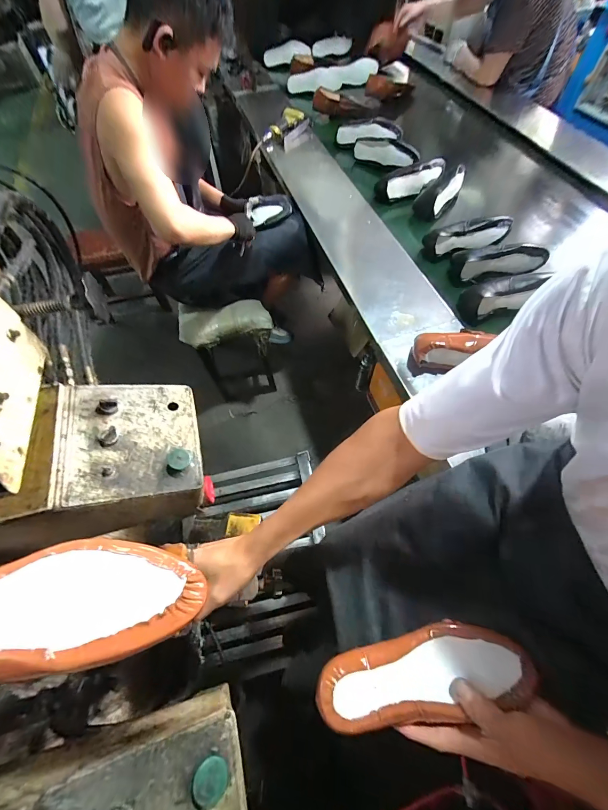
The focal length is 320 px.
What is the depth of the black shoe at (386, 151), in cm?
115.0
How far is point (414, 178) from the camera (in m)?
1.044
